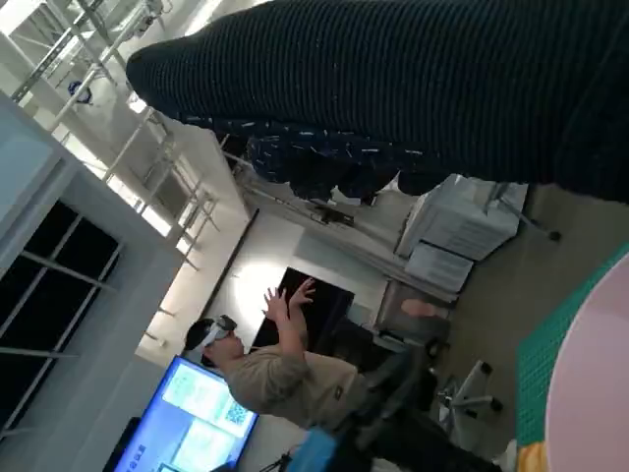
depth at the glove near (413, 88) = 7.8 cm.
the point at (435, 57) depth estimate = 7.4 cm.
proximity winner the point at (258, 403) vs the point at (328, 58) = The point at (328, 58).
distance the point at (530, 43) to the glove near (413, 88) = 2.1 cm.
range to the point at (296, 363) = 139.6 cm.
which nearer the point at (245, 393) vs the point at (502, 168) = The point at (502, 168).
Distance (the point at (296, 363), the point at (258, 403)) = 19.4 cm.
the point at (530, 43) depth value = 6.7 cm.
